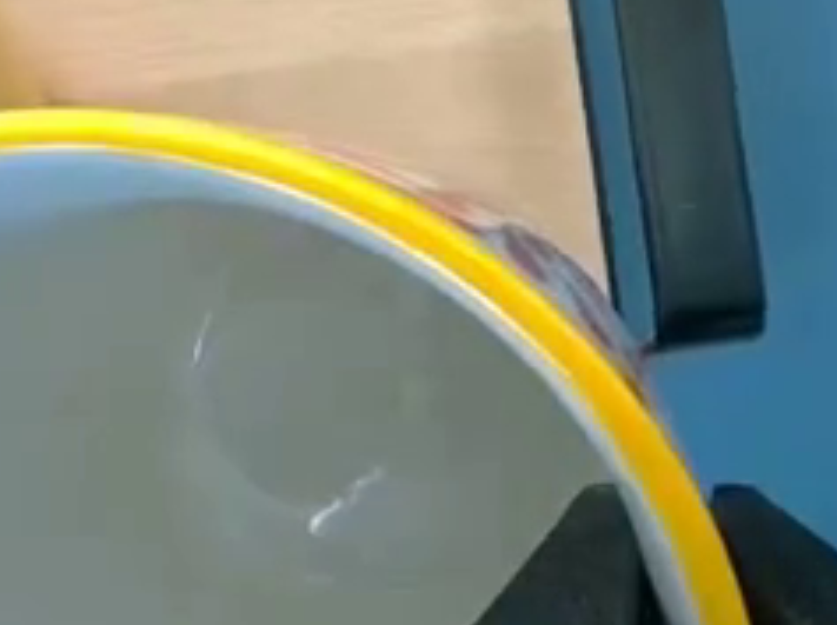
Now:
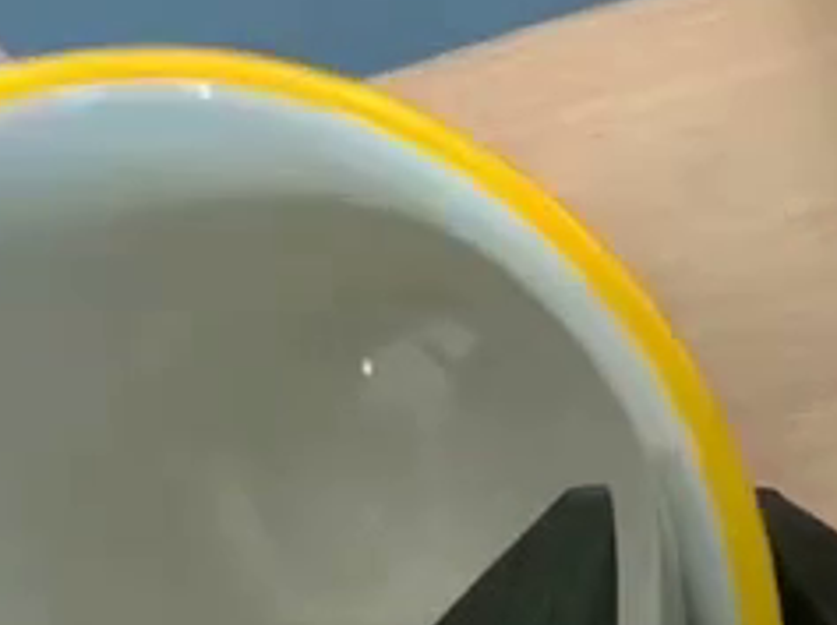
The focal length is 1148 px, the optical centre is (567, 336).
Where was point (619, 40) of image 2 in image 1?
out of view
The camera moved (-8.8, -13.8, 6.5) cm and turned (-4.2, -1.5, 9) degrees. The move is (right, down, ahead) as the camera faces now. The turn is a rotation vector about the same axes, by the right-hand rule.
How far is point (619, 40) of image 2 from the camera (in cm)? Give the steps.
Same point in image 1: out of view, so can't triangulate
Estimated depth ≈ 17.5 cm
